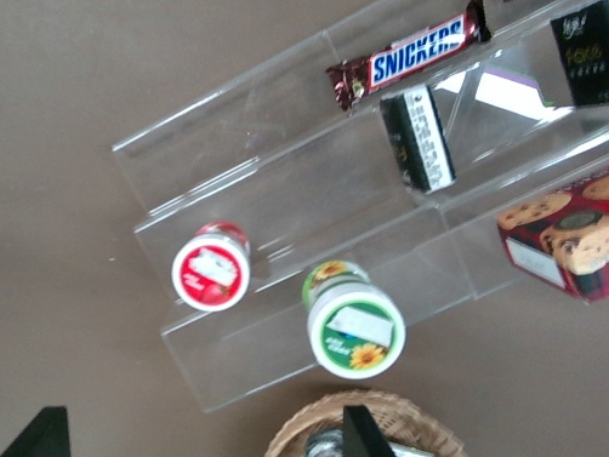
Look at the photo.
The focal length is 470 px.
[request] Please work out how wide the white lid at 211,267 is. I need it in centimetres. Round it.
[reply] The breadth of the white lid at 211,267 is about 5 cm.
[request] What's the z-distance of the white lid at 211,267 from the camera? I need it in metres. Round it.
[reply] Along the camera's viewing axis, the white lid at 211,267 is 0.33 m out.
